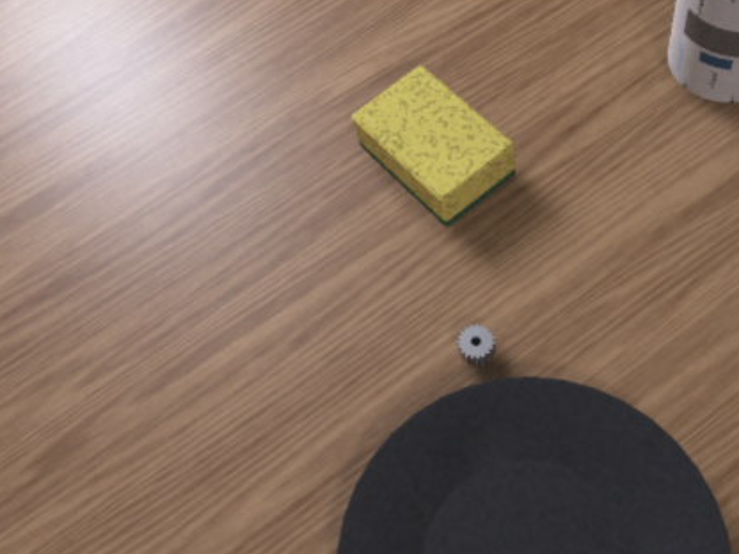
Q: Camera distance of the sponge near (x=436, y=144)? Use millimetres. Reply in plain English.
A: That's 570 millimetres.
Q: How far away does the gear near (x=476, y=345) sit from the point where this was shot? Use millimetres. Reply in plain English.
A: The depth is 536 millimetres.
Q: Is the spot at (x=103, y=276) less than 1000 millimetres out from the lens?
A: yes
